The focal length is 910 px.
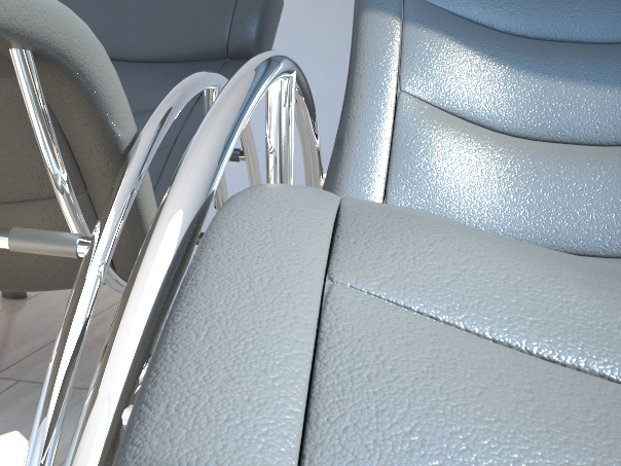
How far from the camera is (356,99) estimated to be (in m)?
1.36

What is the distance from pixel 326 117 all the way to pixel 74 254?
3.04m

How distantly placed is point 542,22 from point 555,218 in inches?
14.7

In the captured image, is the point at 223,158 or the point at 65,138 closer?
the point at 223,158

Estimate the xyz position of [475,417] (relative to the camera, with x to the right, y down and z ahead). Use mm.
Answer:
(70, 78, 388)

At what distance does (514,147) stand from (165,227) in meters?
0.87

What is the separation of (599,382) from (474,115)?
976 millimetres

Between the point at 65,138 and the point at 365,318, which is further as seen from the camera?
the point at 65,138

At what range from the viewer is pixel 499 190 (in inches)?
51.9

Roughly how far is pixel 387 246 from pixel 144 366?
0.16m

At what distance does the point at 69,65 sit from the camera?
1049 mm

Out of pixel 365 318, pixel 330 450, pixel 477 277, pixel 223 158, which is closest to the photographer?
pixel 330 450

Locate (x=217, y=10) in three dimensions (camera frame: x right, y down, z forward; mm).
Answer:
(-230, -546, 2260)

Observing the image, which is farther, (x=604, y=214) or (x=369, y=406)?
(x=604, y=214)

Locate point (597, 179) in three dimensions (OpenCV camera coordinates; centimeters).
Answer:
(41, -8, 133)

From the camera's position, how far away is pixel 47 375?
1009 mm

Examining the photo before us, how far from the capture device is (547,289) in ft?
1.69

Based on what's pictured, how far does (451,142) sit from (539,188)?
14 centimetres

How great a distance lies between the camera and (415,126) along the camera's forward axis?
1.35m

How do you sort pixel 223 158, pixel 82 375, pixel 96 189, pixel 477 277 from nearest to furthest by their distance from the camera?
pixel 477 277
pixel 223 158
pixel 96 189
pixel 82 375

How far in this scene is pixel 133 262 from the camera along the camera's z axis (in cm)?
149

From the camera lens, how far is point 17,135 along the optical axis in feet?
4.02

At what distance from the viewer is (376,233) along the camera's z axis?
1.79ft
